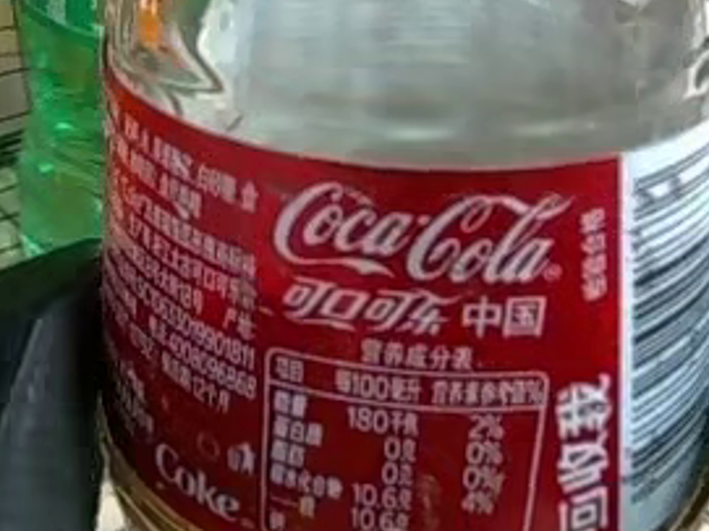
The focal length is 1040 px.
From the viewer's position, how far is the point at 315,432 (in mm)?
70

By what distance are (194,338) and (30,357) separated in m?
0.015

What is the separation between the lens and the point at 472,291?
0.065 metres

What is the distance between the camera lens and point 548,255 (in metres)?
0.064

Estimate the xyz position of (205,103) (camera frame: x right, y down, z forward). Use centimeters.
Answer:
(-1.0, -1.1, 6.7)

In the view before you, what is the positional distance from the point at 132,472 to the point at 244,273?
24 mm

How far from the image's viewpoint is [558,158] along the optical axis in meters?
0.063

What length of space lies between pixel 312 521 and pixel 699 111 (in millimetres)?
38

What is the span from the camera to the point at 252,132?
6.5 centimetres

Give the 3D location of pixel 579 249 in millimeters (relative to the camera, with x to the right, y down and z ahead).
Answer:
(14, -1, 65)

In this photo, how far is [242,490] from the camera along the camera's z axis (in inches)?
2.90

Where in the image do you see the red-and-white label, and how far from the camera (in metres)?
(370, 351), 0.067 metres

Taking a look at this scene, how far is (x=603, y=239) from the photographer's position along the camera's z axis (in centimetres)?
6.5

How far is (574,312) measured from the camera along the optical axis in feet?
0.217

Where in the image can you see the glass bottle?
(425,351)
